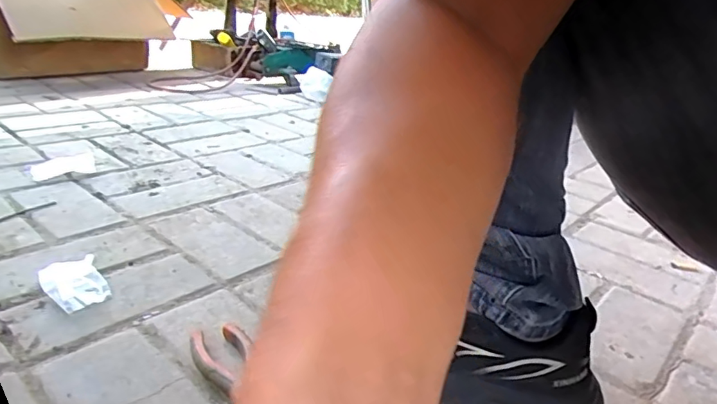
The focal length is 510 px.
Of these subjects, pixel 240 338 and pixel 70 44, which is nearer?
pixel 240 338

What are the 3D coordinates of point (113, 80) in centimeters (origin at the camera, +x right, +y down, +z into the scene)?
(-73.7, -36.4, 153.8)

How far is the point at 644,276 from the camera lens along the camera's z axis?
0.714 metres

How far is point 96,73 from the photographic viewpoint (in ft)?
5.043

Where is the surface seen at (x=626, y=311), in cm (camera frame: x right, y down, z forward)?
(32.8, 13.4, 62.8)

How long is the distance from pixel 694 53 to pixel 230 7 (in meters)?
1.957

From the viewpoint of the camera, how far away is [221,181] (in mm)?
871

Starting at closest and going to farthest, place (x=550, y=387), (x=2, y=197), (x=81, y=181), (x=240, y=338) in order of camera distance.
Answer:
(x=550, y=387)
(x=240, y=338)
(x=2, y=197)
(x=81, y=181)

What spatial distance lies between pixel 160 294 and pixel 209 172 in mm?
388

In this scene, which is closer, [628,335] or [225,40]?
[628,335]

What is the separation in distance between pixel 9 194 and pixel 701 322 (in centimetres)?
94.2

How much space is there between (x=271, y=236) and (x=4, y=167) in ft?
1.562

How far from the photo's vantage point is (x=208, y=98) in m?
1.471

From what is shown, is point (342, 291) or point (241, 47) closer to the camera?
point (342, 291)

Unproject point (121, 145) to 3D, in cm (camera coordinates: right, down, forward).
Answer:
(-46.1, -11.1, 99.5)

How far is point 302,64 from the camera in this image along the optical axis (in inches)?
65.64

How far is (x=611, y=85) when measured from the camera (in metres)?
0.345

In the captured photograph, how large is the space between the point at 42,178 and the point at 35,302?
357 millimetres

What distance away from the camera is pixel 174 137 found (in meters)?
1.092

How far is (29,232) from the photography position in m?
0.637

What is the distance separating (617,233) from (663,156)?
1.807 ft

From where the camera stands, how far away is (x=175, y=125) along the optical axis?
1.169 meters

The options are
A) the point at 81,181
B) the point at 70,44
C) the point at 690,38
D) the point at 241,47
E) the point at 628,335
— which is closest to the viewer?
the point at 690,38
